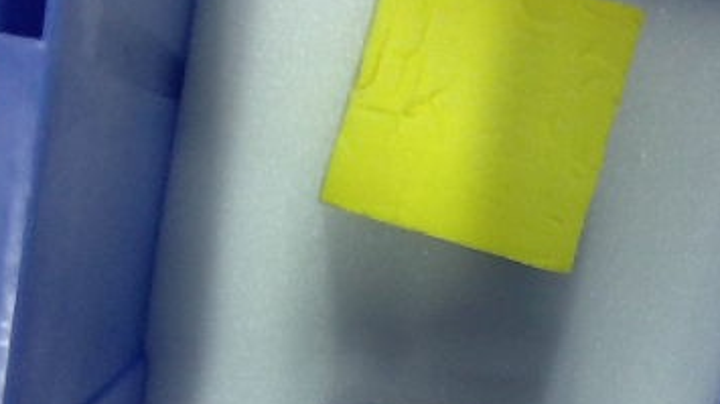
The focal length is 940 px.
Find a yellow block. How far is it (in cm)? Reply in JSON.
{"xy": [489, 88], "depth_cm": 20.3}
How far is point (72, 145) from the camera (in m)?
0.174
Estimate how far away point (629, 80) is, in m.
0.265
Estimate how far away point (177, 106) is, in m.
0.250
